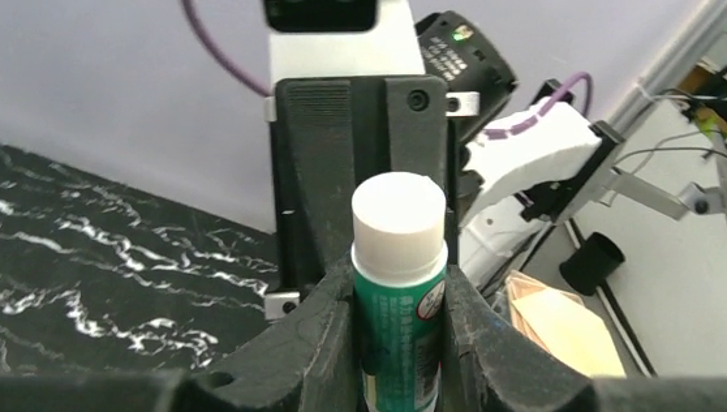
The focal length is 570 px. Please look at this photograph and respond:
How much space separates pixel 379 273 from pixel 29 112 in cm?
81.6

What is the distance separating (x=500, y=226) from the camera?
0.562 m

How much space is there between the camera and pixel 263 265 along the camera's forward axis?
2.699 ft

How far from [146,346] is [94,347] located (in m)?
0.052

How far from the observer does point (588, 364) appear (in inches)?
38.67

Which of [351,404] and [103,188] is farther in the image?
[103,188]

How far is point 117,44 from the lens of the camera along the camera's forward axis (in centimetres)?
72.6

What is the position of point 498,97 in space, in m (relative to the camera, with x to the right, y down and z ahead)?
(0.071, -0.057, 0.290)

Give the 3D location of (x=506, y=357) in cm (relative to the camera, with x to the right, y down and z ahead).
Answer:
(2.1, 2.2, 8.0)

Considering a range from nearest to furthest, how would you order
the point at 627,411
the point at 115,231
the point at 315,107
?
1. the point at 627,411
2. the point at 315,107
3. the point at 115,231

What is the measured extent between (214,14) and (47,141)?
29.7 cm

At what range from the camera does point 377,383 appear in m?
0.134

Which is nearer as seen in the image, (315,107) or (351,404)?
(351,404)

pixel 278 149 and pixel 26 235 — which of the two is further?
pixel 26 235

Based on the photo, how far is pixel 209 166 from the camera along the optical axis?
2.760 ft

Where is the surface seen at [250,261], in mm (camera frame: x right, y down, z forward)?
(-158, 78, 815)

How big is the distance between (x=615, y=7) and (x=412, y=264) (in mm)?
739

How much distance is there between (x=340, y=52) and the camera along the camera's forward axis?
207mm

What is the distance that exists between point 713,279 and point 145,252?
2.587 metres

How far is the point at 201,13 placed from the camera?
2.303 ft

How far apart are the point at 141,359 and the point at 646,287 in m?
2.757

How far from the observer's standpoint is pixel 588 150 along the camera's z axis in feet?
1.540

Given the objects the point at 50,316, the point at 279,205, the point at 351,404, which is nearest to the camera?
the point at 351,404
